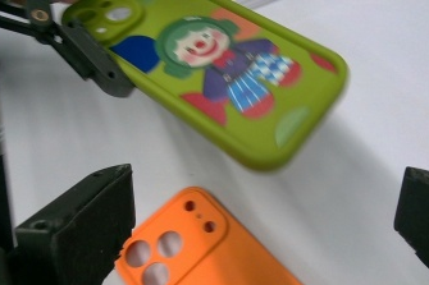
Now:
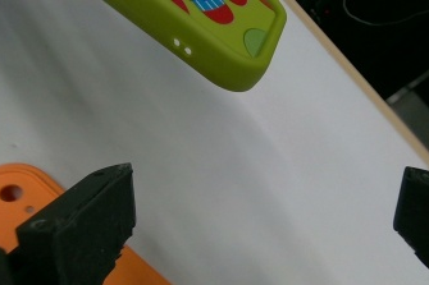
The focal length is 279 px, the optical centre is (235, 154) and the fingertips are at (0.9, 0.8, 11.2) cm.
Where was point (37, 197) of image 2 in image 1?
[204, 208]
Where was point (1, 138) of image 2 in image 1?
[186, 170]
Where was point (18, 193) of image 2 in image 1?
[194, 205]
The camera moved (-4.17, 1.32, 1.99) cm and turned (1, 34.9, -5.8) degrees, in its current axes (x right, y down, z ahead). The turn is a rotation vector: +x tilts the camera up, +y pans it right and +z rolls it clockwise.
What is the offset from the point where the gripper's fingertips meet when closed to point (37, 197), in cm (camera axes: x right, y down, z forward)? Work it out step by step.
Match in image 1: (204, 208)
Lens distortion: small
Without the rotation = (204, 208) rotated by (-1, -34.9, 5.8) degrees = (-19, 217)
Parallax in x = -19 − 37 = -56 px
Pixels from centre = -19 − 235 = -254 px
Depth = (focal length × move right − pixels from centre × move ahead) / parallax = (279 × (-4.17) − (-254) × 1.99) / (-56) = (-1163.43 − (-505.46)) / (-56) = -657.97 / (-56) = 11.7 cm
Right of the camera = (x − centre x) × depth / focal length = (37 − 235) × 11.7 / 279 = -8.3 cm
Down from the camera = (y − centre y) × depth / focal length = (197 − 154) × 11.7 / 279 = 1.8 cm
From the fingertips = (right, down, depth) − fingertips = (-8.3, 1.8, 11.7) − (0.9, 0.8, 11.2) = (-9.2, 1.0, 0.5) cm
Between the fingers? no
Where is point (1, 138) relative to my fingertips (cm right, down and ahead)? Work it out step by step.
Match in image 1: (186, 170)
Lens distortion: small
Without the rotation = (186, 170) rotated by (-1, -34.9, 5.8) degrees = (-45, 164)
Parallax in x = -45 − 1 = -46 px
Pixels from centre = -45 − 235 = -280 px
Depth = (focal length × move right − pixels from centre × move ahead) / parallax = (279 × (-4.17) − (-280) × 1.99) / (-46) = (-1163.43 − (-557.2)) / (-46) = -606.23 / (-46) = 13.2 cm
Right of the camera = (x − centre x) × depth / focal length = (1 − 235) × 13.2 / 279 = -11.1 cm
Down from the camera = (y − centre y) × depth / focal length = (138 − 154) × 13.2 / 279 = -0.8 cm
From the fingertips = (right, down, depth) − fingertips = (-11.1, -0.8, 13.2) − (0.9, 0.8, 11.2) = (-12.0, -1.6, 2.0) cm
Between the fingers? no
